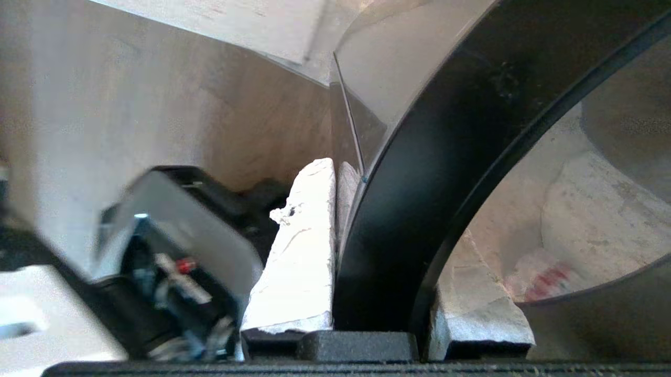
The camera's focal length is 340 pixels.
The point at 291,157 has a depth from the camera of 739 millimeters.
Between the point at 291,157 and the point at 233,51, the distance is 290 millimeters.
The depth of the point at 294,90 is 714 millimeters.
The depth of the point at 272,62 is 732 millimeters.
